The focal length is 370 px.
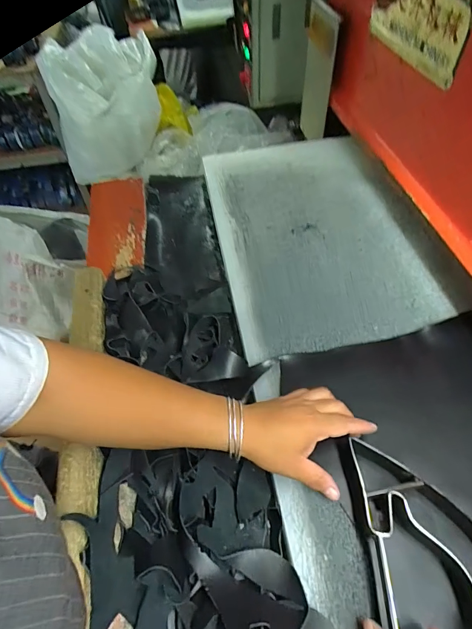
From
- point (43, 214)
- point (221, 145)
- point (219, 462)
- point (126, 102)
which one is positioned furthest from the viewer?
point (43, 214)

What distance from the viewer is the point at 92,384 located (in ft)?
1.197

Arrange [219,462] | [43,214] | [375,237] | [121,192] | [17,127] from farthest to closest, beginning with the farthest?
[43,214]
[17,127]
[121,192]
[375,237]
[219,462]

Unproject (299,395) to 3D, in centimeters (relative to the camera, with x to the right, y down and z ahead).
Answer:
(7.2, 9.2, 42.0)

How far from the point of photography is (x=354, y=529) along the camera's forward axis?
0.380 metres

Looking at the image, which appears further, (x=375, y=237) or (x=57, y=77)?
(x=57, y=77)

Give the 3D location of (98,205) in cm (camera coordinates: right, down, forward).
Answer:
(-27.1, -21.5, 72.9)

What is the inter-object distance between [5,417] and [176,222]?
0.494 m

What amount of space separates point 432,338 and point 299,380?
20.1 centimetres

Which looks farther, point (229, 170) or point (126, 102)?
point (126, 102)

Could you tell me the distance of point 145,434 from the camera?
0.375m

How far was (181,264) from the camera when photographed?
0.661 meters

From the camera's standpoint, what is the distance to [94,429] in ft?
1.203

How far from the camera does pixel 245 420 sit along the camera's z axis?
0.384 m

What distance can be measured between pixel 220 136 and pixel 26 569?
37.12 inches

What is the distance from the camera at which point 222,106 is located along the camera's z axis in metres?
1.005

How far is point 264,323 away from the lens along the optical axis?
53.5cm

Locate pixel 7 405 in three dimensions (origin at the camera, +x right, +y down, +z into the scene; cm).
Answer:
(-18.4, 7.3, 29.8)

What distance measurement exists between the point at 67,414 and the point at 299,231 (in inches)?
18.46

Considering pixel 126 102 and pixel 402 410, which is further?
pixel 126 102

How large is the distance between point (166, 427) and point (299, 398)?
5.82 inches

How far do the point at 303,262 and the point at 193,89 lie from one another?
1841mm

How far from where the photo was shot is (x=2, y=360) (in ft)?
0.964
